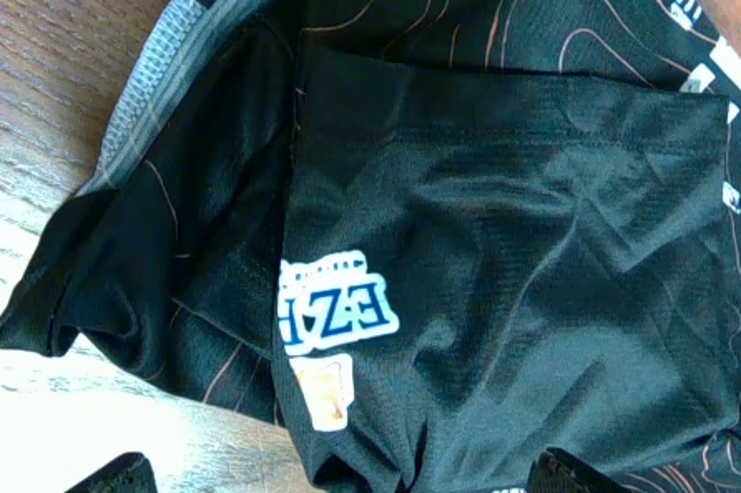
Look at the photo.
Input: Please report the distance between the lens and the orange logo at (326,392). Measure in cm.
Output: The orange logo at (326,392) sits about 13.3 centimeters away.
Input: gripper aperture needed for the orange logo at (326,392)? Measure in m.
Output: Somewhere near 0.013 meters.
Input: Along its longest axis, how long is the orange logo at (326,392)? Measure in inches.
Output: 0.7 inches end to end.
